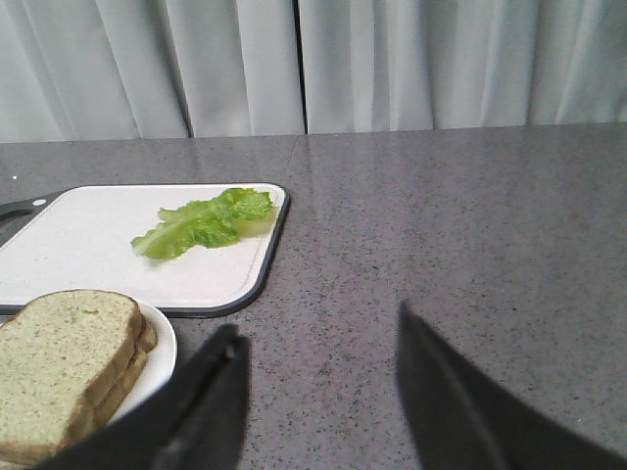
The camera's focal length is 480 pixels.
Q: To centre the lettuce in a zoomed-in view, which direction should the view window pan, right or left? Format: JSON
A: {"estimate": "left"}
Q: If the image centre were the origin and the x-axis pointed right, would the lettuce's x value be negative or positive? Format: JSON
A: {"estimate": "negative"}
